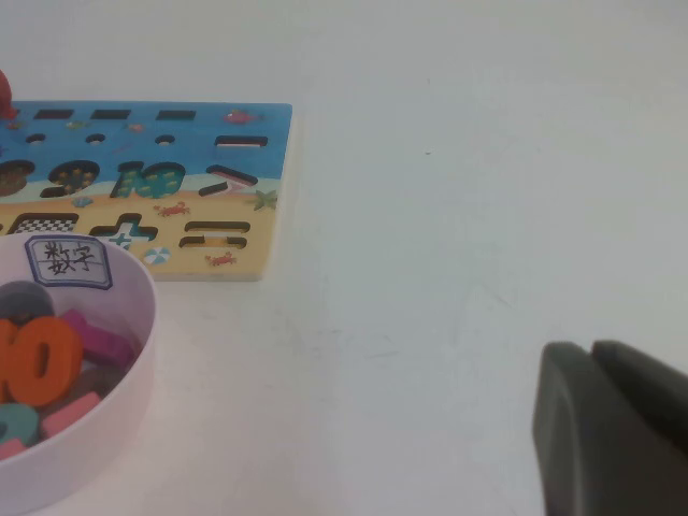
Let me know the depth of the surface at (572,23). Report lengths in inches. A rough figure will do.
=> Looks like 22 in.
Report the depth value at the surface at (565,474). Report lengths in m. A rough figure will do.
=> Approximately 0.10 m.
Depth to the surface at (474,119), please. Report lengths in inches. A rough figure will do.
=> About 17 in from the camera.
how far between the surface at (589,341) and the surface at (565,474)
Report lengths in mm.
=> Estimated: 200 mm.
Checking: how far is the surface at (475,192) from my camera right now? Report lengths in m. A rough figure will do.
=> About 0.37 m from the camera.
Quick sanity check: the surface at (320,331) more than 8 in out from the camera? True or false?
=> True.
